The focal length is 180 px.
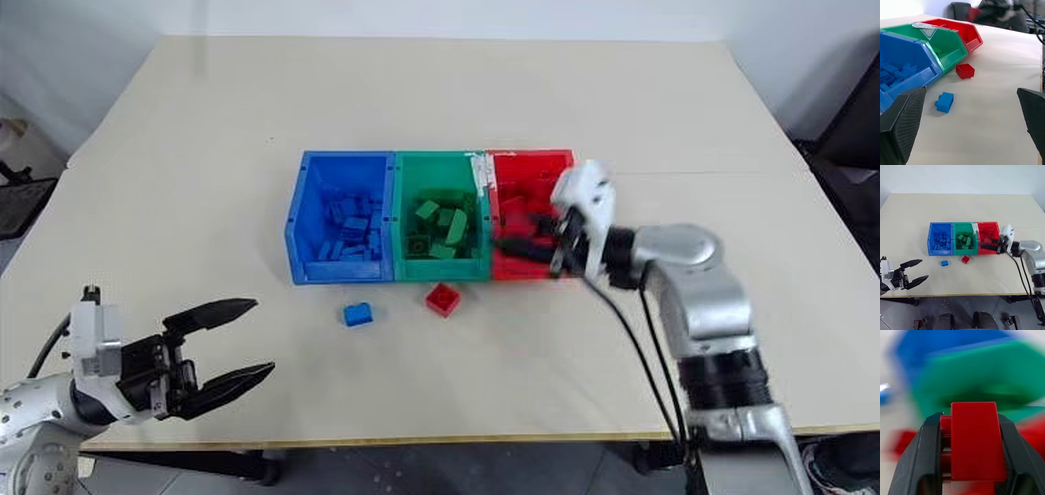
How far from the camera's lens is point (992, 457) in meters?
0.066

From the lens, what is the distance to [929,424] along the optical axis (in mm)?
76

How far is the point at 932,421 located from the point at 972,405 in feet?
0.062

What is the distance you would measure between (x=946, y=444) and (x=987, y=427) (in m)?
0.019

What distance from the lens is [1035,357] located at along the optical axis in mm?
248

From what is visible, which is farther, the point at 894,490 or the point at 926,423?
the point at 926,423

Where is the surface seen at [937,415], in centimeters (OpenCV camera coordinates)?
(-1.2, 0.1, 8.4)

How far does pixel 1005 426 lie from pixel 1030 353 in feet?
0.697

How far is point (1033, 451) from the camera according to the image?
0.215ft

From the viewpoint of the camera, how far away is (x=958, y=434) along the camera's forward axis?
0.071m

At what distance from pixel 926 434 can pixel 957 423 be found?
0.043ft

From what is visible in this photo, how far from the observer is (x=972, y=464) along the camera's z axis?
0.065 m

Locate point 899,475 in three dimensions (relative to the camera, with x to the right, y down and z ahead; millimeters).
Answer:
(-21, 21, 59)

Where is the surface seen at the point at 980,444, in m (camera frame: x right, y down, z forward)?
(0.007, 0.012, 0.068)

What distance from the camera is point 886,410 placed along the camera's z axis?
0.267m

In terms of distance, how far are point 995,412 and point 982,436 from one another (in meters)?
0.012

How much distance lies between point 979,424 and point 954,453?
0.050 feet

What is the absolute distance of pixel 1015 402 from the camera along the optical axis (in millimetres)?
251

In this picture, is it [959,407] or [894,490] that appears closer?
[894,490]

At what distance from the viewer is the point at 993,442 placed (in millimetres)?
69
